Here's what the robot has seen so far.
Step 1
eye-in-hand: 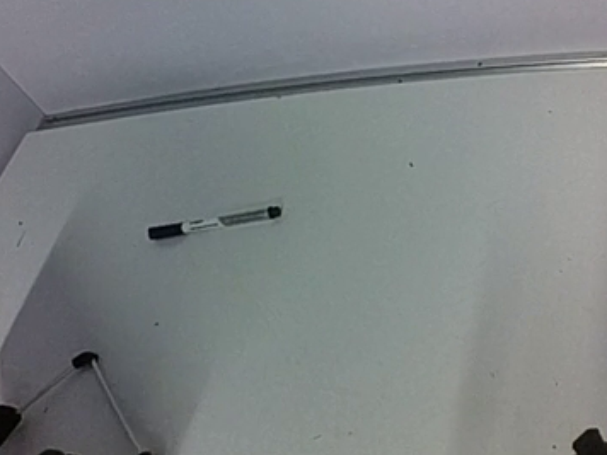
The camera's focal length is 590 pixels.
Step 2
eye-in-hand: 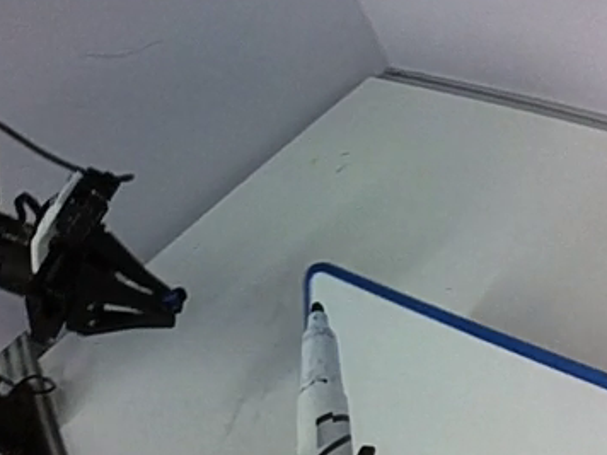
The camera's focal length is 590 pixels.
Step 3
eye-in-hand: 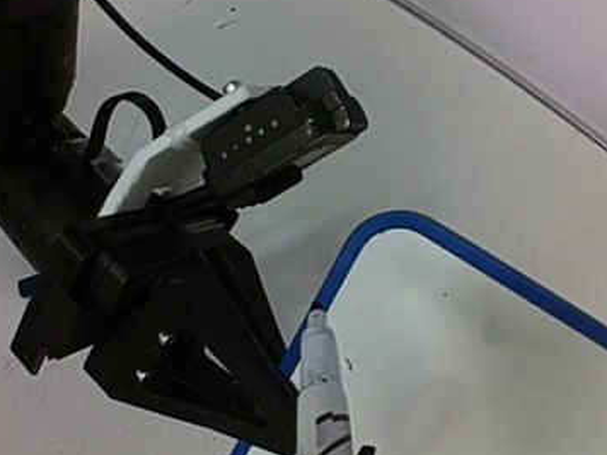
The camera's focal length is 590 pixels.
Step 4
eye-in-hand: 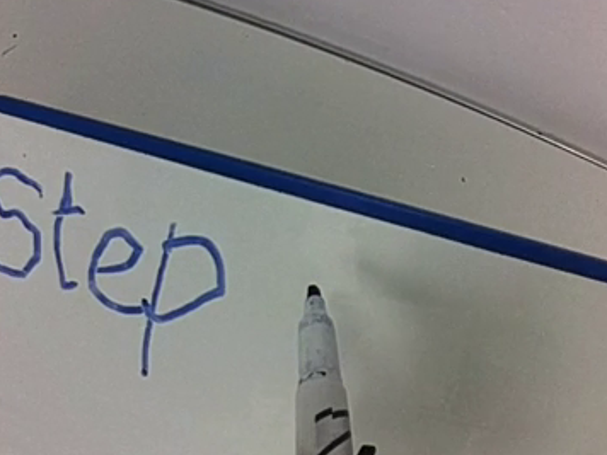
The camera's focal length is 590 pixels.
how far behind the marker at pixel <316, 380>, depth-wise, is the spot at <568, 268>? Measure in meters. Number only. 0.036
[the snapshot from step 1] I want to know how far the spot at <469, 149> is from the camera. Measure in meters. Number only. 0.458
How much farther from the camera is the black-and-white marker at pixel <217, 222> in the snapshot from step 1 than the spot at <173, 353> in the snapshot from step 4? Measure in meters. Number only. 0.344
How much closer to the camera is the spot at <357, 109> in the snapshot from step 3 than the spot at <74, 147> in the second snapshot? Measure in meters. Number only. 0.592
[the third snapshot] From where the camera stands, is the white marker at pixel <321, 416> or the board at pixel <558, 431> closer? white marker
